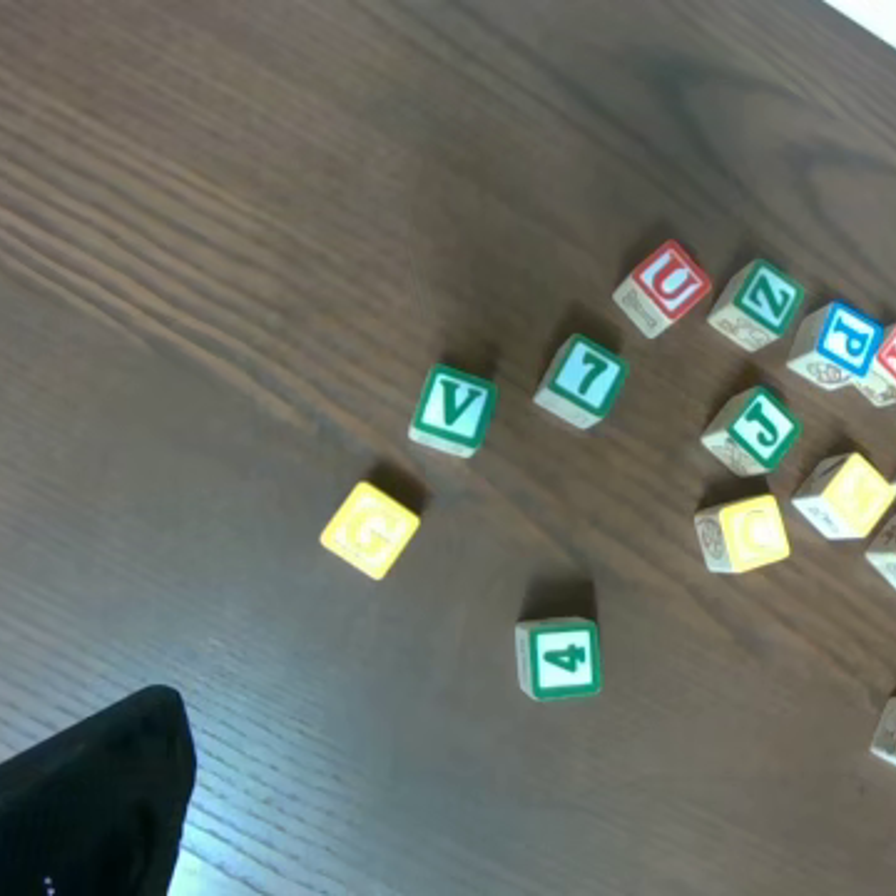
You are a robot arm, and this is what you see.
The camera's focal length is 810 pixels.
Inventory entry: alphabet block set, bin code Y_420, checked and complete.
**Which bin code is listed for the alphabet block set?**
Y_420

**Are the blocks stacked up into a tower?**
No, they're spread out.

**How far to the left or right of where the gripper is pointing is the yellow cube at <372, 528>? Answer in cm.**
Left 8.1 centimeters

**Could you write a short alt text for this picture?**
Colorful letter and number blocks lie scattered across a dark wood-grain surface.

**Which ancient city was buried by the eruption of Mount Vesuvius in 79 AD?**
Pompeii was buried by the eruption, along with nearby Herculaneum.

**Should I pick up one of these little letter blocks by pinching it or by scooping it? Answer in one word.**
Pinching

